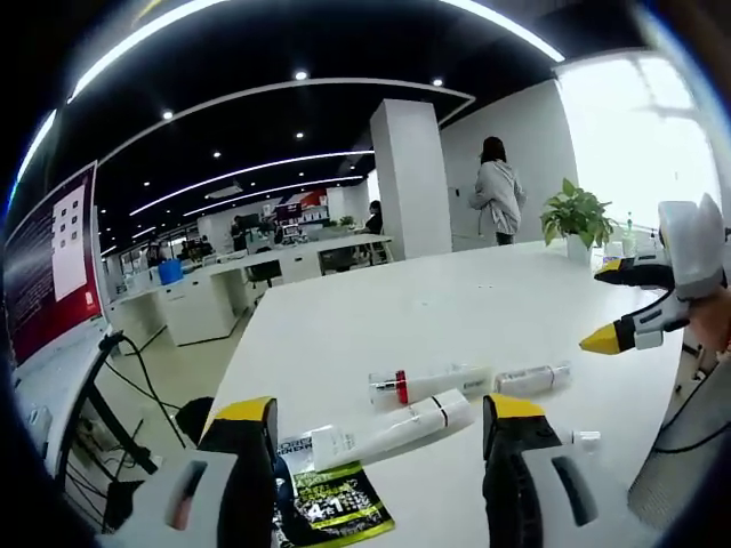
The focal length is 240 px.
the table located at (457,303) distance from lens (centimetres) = 60.4
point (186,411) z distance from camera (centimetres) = 79.4
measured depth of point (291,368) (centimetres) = 41.4
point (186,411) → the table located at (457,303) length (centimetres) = 129.5
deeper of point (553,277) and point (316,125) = point (316,125)
